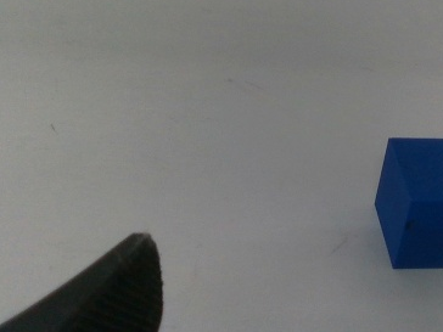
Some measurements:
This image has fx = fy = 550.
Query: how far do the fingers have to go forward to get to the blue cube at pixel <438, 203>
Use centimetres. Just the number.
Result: 14.0
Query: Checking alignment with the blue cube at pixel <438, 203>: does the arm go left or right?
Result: right
